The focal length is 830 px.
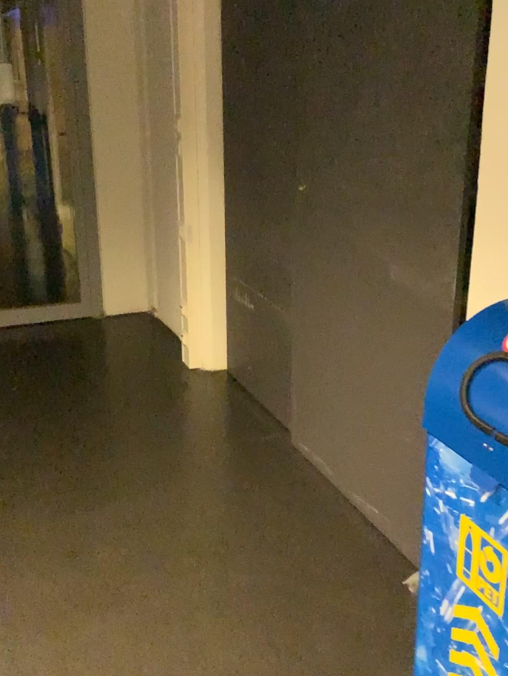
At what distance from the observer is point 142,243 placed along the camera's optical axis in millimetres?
4862

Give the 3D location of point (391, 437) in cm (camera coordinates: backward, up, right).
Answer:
(-258, -31, 43)

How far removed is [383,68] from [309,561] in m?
1.50

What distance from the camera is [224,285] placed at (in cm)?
406

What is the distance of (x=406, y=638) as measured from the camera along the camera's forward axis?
7.33ft

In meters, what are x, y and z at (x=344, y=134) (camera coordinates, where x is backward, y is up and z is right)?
(-2.63, 0.65, 0.29)

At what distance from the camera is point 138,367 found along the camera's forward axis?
4.22 m

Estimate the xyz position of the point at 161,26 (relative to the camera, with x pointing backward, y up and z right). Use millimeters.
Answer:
(-4121, 1567, -462)

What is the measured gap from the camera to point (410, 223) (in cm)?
233

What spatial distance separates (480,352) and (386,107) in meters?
1.16

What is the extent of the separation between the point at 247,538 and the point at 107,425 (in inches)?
42.2

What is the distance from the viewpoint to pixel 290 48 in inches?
116

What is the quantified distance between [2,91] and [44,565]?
2.91 meters

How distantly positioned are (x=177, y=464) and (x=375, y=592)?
104 cm

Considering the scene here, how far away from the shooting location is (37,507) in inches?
115

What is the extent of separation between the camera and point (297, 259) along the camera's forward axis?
3.12m

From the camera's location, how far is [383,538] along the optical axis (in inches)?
104

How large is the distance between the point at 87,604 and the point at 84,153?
2997 millimetres
